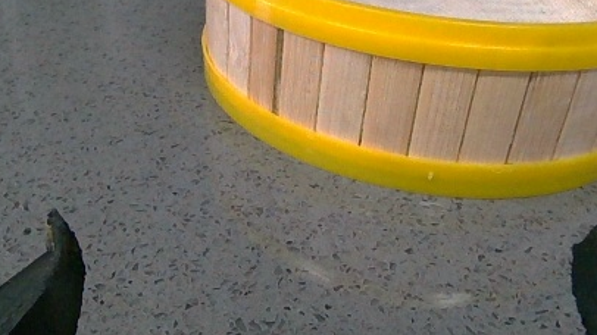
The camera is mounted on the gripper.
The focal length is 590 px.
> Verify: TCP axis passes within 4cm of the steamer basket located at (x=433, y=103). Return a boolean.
False
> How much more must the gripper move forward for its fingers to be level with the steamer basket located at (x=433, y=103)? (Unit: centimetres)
10.5cm
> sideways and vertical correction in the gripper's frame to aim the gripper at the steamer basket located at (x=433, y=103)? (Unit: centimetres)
4.8cm to the right; 2.2cm down
